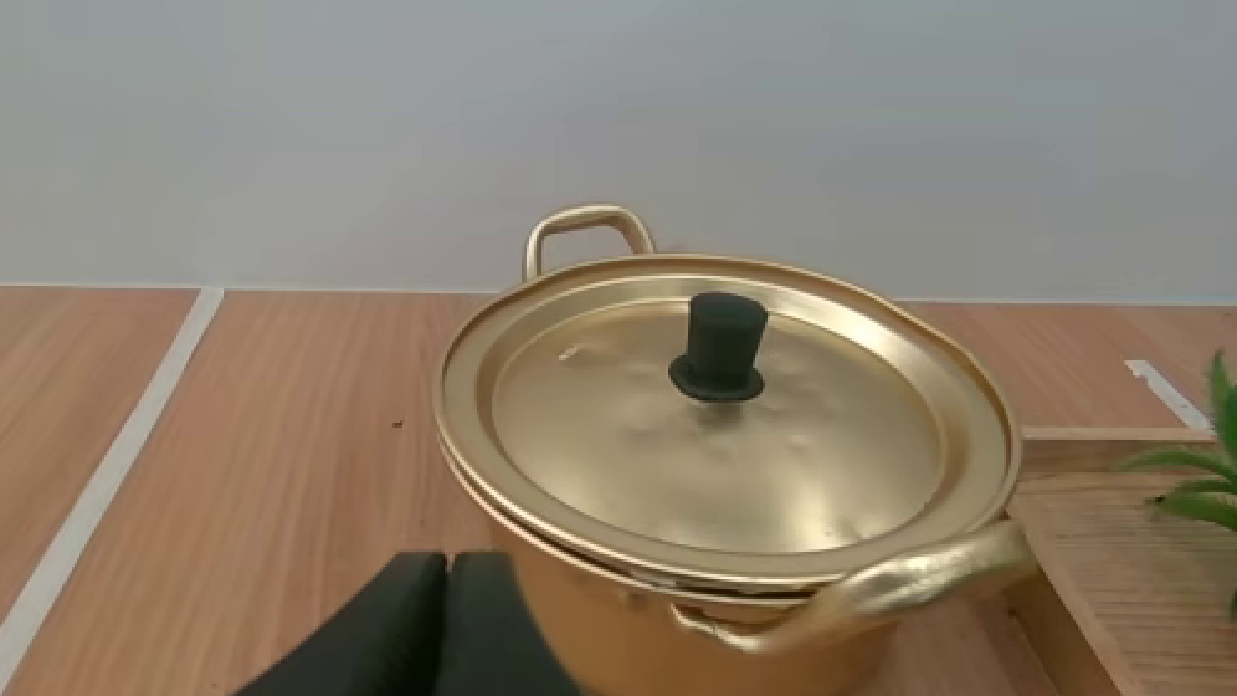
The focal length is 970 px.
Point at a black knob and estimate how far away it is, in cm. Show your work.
Pixel: (719, 346)
Endpoints: (715, 401), (719, 292)
Apparent size = √((719 − 715)² + (401 − 292)²) = 109 px
Real size ≈ 3.2 cm
Depth = focal length × real size ÷ apparent size = 970 × 3.2 ÷ 109 = 28.5 cm
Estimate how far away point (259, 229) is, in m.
0.479
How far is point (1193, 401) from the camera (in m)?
0.429
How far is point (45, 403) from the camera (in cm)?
40.3
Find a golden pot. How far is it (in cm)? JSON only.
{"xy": [726, 480], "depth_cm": 25.5}
